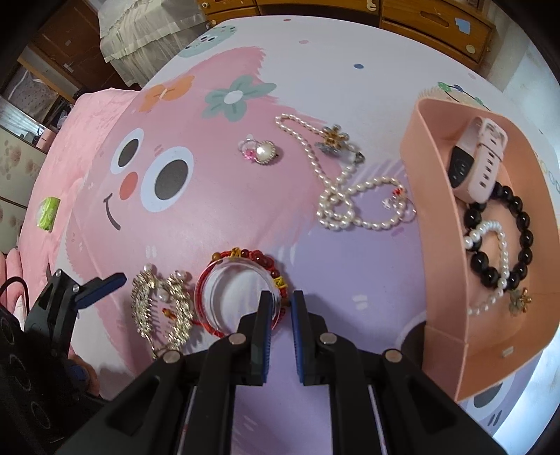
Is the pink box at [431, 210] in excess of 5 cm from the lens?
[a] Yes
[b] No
a
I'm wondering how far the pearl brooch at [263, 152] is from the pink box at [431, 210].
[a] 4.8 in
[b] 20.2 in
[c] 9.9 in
a
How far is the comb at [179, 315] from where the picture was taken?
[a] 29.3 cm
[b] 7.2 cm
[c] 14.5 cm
c
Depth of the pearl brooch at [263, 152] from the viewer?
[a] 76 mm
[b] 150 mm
b
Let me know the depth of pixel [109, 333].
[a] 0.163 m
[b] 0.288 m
a
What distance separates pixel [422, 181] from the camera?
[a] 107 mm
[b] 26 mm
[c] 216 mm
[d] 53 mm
a
